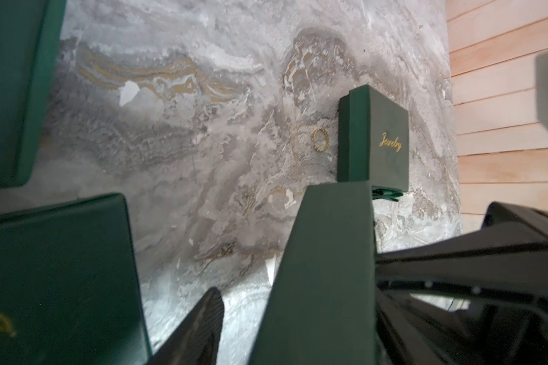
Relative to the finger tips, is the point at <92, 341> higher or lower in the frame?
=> Lower
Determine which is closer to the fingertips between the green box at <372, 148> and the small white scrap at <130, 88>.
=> The small white scrap
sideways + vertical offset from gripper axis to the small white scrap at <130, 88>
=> Left by 79 mm, then up by 69 mm
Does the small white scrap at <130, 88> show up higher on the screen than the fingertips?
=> Yes
